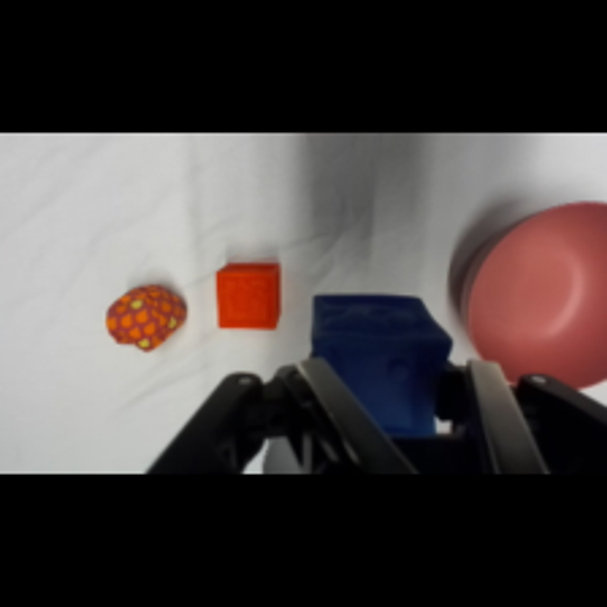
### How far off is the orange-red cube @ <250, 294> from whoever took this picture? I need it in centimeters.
31.0 centimeters

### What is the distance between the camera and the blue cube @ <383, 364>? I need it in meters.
0.126 meters

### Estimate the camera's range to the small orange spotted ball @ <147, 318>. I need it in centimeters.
31.5 centimeters

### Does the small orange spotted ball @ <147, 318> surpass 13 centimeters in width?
no

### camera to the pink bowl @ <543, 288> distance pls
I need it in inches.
13.7 inches

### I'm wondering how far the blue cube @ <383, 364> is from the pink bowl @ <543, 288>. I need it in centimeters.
31.6 centimeters

